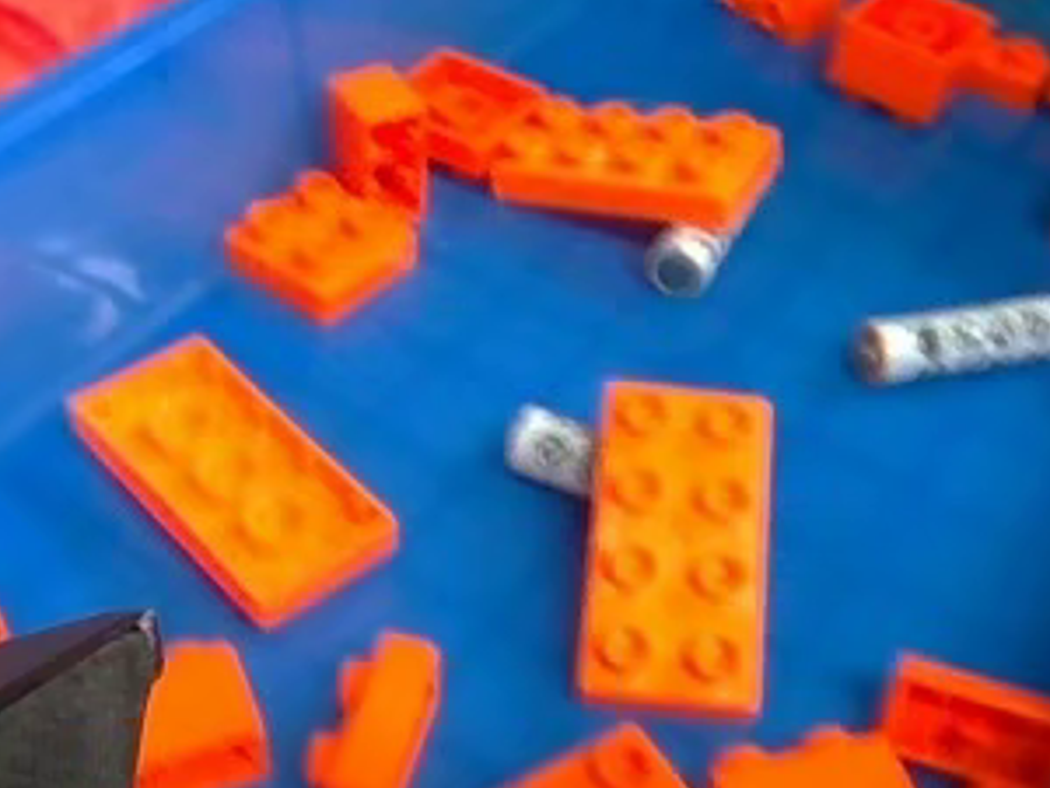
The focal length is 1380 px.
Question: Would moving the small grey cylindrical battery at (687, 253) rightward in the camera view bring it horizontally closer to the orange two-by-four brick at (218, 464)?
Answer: no

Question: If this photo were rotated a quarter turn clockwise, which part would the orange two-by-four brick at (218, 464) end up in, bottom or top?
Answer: top

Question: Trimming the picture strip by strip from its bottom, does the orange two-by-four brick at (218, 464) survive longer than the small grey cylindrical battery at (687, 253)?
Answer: no

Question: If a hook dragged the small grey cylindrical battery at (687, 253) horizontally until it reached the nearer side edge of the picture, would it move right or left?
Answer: right

